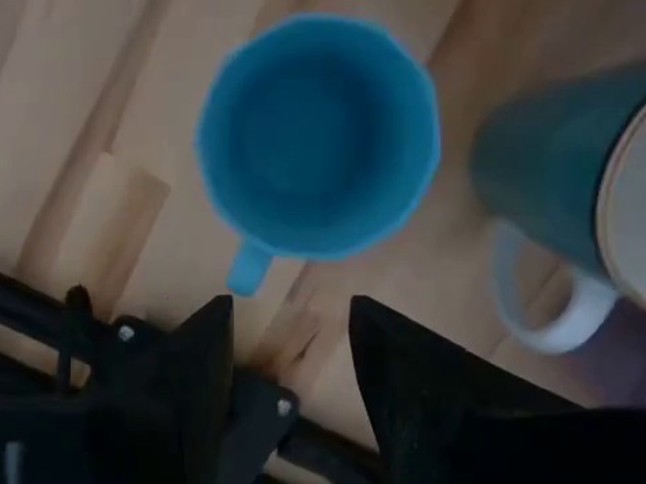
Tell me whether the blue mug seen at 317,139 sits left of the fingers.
No.
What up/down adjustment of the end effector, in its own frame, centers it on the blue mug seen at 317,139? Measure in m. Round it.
Move the gripper 0.03 m up.
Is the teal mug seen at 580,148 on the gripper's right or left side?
Confirmed: right.
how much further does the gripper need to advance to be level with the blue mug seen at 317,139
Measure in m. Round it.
0.15 m in the pointing direction.
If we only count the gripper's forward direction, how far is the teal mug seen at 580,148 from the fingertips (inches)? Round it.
The teal mug seen at 580,148 is 2 in ahead.
